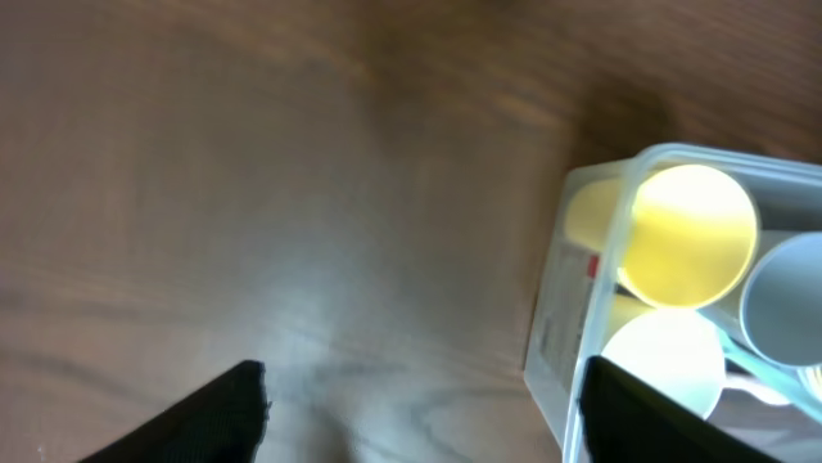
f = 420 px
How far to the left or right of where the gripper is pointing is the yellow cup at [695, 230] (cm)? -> 16.0 cm right to line up with the yellow cup at [695, 230].
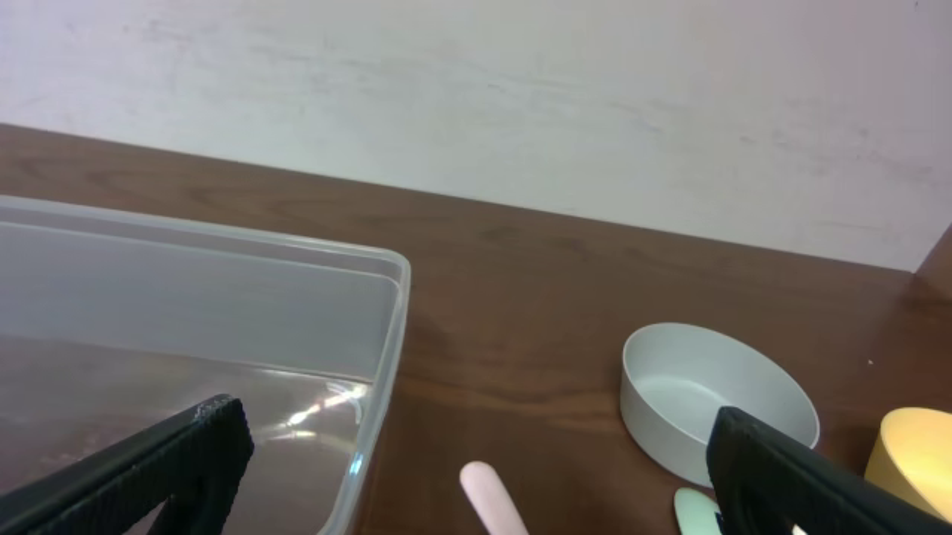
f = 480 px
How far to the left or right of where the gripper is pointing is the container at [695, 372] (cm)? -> 16.8 cm right to line up with the container at [695, 372].
